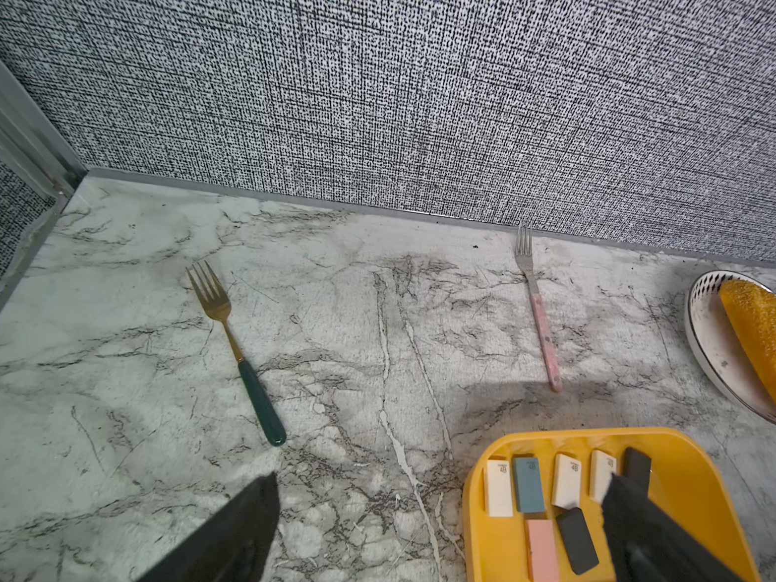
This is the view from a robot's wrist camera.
If a bug swapped left and right in a detector, which object would it wrongly call the right one, the green-handled fork at (212,296) or the pink-handled fork at (523,238)?
Answer: The green-handled fork.
Camera's-eye view: which sideways move, left or right, would risk hitting the pink-handled fork at (523,238)?
Answer: Right.
